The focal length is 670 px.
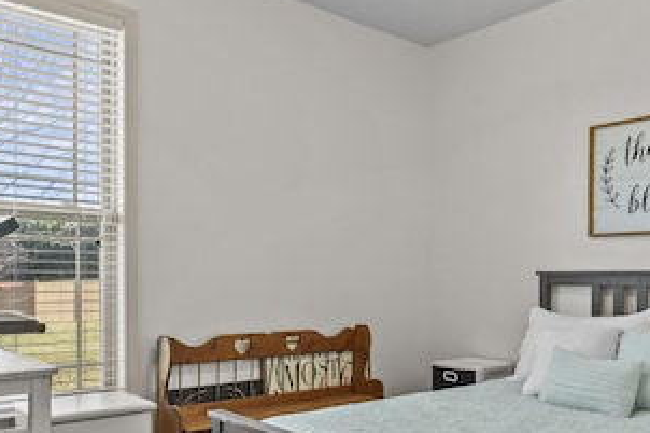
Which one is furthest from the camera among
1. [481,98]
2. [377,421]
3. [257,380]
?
[481,98]

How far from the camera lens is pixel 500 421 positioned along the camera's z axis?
2.43 m

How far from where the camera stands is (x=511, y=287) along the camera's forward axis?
4153 millimetres

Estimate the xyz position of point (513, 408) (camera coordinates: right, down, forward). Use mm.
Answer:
(778, 789, 2650)

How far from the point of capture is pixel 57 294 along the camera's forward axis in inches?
128

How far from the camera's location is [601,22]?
3.78 meters

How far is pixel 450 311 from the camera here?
4555 millimetres

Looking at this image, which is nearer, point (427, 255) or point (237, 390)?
point (237, 390)

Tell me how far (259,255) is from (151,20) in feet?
4.39

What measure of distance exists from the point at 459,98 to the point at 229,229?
1.91m

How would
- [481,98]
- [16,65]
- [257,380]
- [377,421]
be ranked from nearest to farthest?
[377,421] → [16,65] → [257,380] → [481,98]

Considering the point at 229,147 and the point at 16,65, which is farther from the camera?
the point at 229,147

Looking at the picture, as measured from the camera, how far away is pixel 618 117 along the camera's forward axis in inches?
144

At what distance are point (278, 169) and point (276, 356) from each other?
110 cm

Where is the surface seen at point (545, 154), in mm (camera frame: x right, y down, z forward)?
(1344, -372, 4018)

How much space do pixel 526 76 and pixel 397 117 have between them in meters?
0.92

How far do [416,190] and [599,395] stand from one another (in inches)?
94.3

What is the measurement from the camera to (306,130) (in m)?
4.19

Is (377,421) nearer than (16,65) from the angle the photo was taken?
Yes

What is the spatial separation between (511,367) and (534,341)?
32.1 inches

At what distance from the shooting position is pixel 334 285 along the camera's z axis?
423 cm

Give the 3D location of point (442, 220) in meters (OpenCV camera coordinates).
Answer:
(0.84, 0.04, 4.69)

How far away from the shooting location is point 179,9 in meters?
3.70
